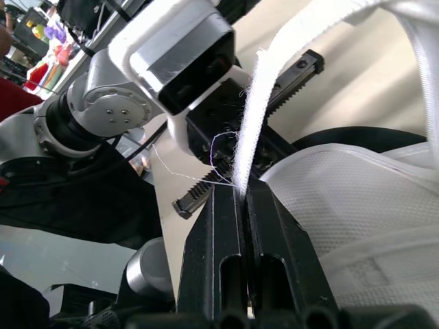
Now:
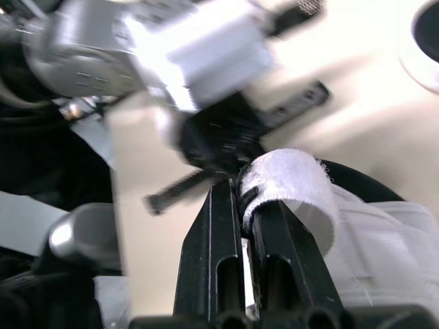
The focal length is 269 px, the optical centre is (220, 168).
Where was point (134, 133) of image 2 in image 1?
[171, 161]
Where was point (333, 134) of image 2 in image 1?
[352, 106]
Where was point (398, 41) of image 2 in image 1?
out of view
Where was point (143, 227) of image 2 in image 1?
hidden
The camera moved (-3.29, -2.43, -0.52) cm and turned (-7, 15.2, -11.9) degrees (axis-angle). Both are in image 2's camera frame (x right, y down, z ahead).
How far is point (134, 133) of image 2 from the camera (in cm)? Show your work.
In image 1: (171, 161)
Lens distortion: small
With the camera's turn undone = (171, 161) rotated by (7, -15.2, 11.9) degrees = (97, 107)
Shift in x = 97 - 134 = -37 px
Pixels from centre = 97 - 220 = -123 px
Depth = (focal length * move right - pixels from centre * move ahead) / shift = (269 * (-3.29) - (-123) * (-0.52)) / (-37) = (-885.01 - 63.96) / (-37) = -948.97 / (-37) = 25.6 cm
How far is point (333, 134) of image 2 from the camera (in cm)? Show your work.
In image 1: (352, 106)
Lens distortion: small
With the camera's turn undone = (352, 106) rotated by (7, -15.2, 11.9) degrees = (287, 98)
Shift in x = 287 - 333 = -46 px
Pixels from centre = 287 - 220 = 67 px
Depth = (focal length * move right - pixels from centre * move ahead) / shift = (269 * (-3.29) - 67 * (-0.52)) / (-46) = (-885.01 - (-34.84)) / (-46) = -850.17 / (-46) = 18.5 cm
